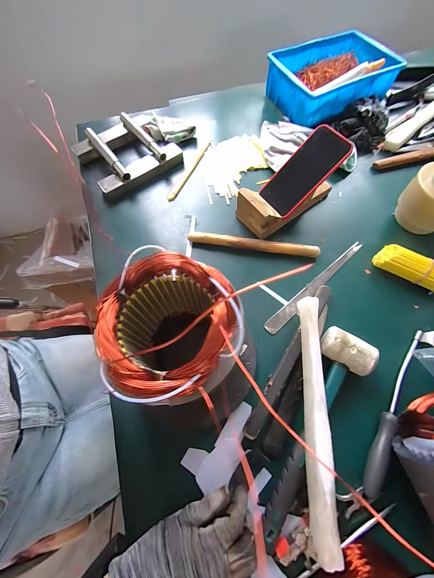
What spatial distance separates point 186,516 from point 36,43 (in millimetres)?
1627

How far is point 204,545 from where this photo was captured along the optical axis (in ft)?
0.79

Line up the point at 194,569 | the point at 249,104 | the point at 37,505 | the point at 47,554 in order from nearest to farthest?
1. the point at 194,569
2. the point at 37,505
3. the point at 47,554
4. the point at 249,104

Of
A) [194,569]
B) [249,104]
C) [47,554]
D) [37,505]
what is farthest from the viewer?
[249,104]

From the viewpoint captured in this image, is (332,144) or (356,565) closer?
(356,565)

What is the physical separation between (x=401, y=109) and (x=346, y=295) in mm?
622

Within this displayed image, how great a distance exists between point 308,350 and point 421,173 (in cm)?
39.5

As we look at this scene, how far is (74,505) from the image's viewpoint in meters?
0.40

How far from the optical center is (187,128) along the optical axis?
0.55 meters

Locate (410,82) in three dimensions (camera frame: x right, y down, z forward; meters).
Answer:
(0.546, -0.583, 0.649)

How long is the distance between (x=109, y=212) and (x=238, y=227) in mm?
275

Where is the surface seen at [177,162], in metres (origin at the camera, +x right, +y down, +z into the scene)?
(-0.092, -0.292, 0.532)

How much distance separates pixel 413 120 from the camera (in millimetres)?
578

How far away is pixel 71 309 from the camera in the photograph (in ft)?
2.08

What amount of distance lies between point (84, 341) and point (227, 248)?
37.5 cm

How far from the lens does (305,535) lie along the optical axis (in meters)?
0.27

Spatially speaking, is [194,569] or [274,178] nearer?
[194,569]

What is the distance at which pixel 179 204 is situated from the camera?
495mm

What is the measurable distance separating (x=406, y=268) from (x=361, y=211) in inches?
6.31

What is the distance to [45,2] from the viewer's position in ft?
2.74

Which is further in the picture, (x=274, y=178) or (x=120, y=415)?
(x=274, y=178)

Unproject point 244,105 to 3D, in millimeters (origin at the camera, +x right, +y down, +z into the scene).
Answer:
(76, -512, 644)

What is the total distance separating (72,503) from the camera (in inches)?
15.45
